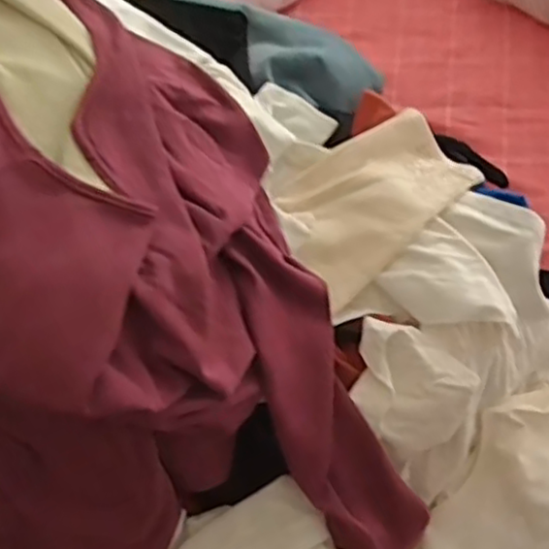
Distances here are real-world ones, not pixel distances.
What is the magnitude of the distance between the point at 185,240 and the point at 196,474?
0.600 ft

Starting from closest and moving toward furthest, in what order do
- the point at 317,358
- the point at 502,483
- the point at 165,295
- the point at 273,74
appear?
the point at 165,295 → the point at 317,358 → the point at 502,483 → the point at 273,74

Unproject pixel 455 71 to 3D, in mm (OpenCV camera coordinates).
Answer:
(254, -275, 979)

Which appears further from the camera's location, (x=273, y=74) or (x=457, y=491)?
(x=273, y=74)

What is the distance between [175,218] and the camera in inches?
20.18

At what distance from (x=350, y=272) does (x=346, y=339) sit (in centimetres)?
6.0

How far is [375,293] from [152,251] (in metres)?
0.214

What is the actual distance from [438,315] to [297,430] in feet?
0.527

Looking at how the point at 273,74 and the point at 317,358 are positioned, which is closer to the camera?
the point at 317,358

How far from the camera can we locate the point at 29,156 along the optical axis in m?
0.491

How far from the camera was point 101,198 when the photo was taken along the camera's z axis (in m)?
0.492

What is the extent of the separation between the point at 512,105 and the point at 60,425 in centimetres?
73.5

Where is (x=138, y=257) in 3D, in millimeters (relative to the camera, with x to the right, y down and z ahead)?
(-90, -9, 481)

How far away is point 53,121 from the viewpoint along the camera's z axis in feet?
1.691

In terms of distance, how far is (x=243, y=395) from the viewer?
519 millimetres

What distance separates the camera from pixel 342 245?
60.9cm

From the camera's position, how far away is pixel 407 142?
0.682 metres

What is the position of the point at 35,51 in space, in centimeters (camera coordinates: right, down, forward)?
(-17.2, -15.8, 55.4)

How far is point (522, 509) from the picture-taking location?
1.981ft

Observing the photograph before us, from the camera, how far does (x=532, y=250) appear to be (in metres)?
0.625

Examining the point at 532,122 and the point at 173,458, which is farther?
the point at 532,122

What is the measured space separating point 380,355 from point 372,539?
16.1cm

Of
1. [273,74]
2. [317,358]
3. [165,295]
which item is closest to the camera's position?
[165,295]
